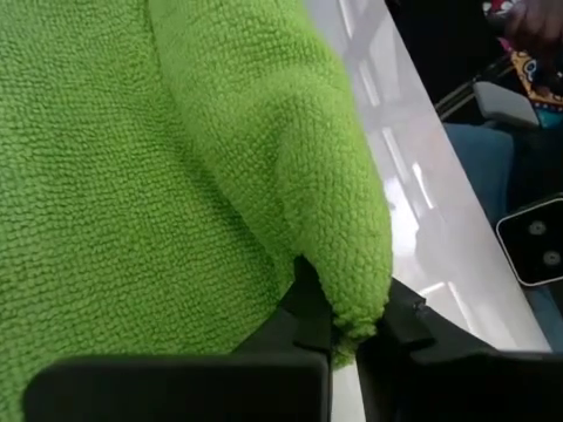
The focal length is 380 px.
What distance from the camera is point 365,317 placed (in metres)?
0.07

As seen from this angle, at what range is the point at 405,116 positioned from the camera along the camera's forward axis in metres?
0.18

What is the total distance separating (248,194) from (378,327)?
0.06 m

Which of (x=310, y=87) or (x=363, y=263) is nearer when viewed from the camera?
(x=363, y=263)

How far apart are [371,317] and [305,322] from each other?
14mm

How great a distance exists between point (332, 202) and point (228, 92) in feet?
0.16

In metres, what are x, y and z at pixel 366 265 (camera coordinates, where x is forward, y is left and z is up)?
(0.084, -0.019, -0.012)

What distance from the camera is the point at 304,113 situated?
0.328 feet

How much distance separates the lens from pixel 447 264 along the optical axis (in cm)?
16.0

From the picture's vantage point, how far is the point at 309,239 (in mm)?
95

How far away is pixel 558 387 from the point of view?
33 millimetres

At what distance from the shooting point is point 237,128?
10.9 cm

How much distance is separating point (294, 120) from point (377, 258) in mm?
42

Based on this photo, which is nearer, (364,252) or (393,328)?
(393,328)

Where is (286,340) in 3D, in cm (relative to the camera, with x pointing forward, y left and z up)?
(6.2, -0.1, -2.1)

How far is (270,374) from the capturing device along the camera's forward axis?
0.04 m

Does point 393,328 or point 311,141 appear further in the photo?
point 311,141

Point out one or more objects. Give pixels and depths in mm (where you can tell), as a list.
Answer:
- towel (351, 307): 78 mm
- person (474, 152)
